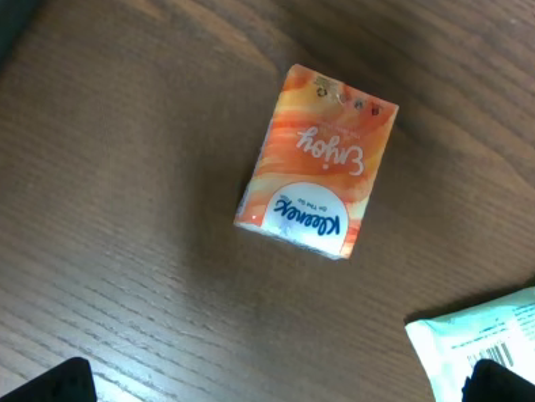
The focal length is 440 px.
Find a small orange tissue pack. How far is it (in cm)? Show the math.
Position in the image: (331, 124)
Edges: (291, 242), (347, 86)
Span in pixels = sqrt((347 - 291)**2 + (242 - 86)**2) = 166 px
Real span ~ 7.4 cm
Distance from the camera = focal length * real span / span in pixels = 440 * 7.4 / 166 = 19.6 cm
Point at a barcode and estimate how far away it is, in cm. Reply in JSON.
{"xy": [497, 349], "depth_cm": 20.7}
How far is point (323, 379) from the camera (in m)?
0.21
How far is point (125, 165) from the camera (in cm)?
20.8
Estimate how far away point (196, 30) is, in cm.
21.6
